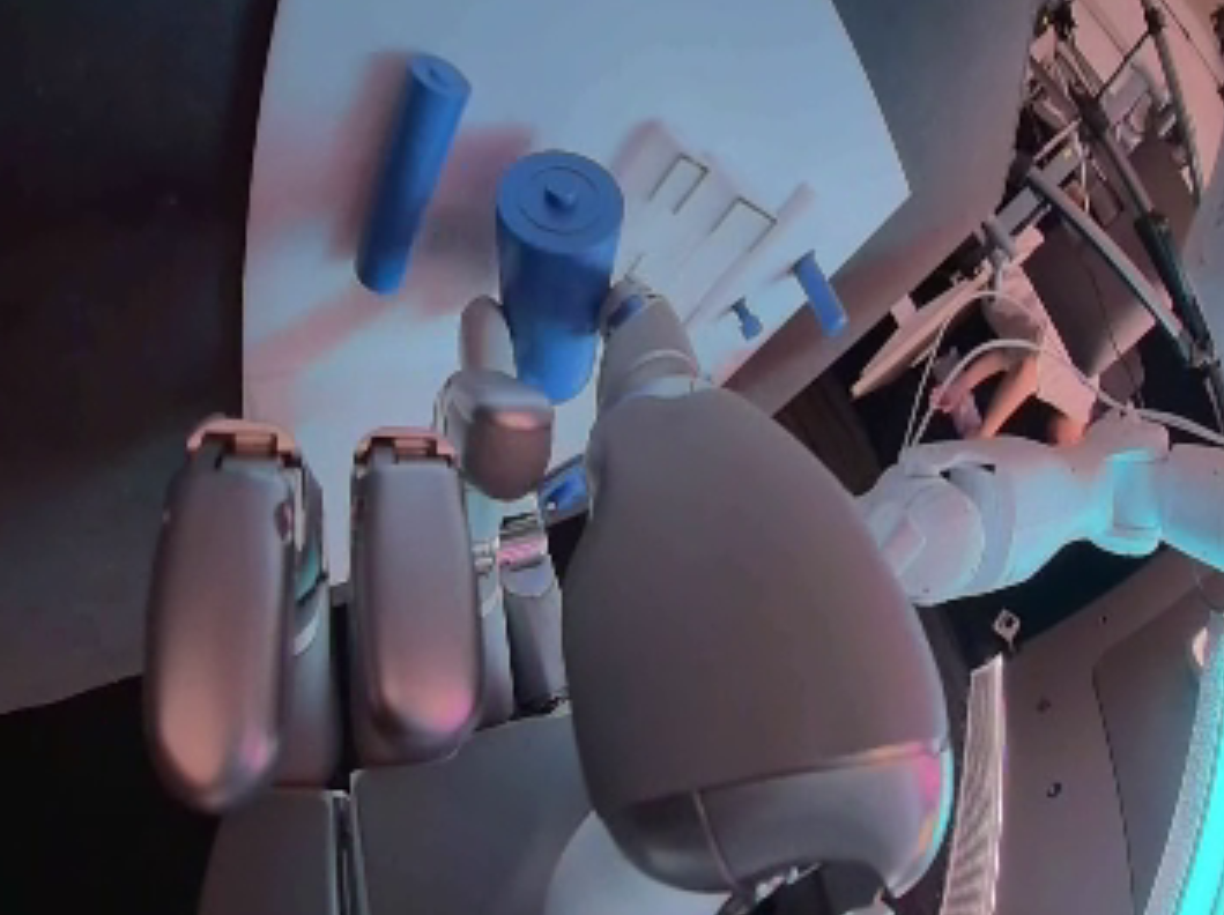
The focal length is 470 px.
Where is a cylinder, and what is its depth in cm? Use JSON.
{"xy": [435, 95], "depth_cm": 8.3}
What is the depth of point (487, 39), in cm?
8.9
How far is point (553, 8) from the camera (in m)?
0.09
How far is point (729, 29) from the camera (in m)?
0.12
